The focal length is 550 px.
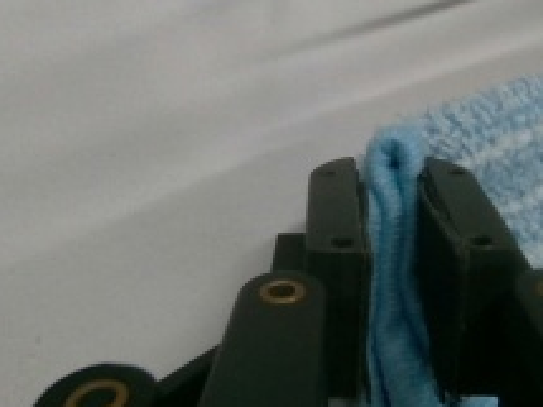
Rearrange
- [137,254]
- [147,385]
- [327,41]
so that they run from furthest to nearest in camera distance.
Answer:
[327,41], [137,254], [147,385]

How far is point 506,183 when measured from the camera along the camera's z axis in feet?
0.360

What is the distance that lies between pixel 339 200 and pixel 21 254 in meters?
0.059

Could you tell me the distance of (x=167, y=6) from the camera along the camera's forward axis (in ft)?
0.449

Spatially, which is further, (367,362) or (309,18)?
(309,18)

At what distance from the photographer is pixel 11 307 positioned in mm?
100

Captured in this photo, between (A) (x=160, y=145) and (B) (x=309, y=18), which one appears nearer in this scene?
(A) (x=160, y=145)

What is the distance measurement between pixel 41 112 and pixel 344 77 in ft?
0.235

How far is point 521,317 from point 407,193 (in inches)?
1.30

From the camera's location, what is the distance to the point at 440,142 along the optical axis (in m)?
0.107

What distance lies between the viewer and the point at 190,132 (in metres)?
0.123

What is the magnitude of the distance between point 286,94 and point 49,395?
91mm

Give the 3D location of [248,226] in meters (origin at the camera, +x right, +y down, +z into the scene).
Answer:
(-0.004, 0.005, 0.117)

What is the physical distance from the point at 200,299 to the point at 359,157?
5.0 centimetres

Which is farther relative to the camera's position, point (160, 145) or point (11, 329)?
point (160, 145)

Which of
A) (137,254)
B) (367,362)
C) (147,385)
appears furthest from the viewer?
(137,254)

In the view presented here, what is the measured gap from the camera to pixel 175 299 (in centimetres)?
10.6

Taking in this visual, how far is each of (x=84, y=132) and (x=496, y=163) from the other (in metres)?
0.086

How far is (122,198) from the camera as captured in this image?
4.44 inches

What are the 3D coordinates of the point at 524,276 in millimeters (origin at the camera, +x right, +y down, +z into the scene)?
(33, 10, 69)

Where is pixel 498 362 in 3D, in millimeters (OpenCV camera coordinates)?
(32, 22, 75)

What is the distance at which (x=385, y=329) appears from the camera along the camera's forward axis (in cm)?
8.9

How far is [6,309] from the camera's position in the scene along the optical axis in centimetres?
9.9
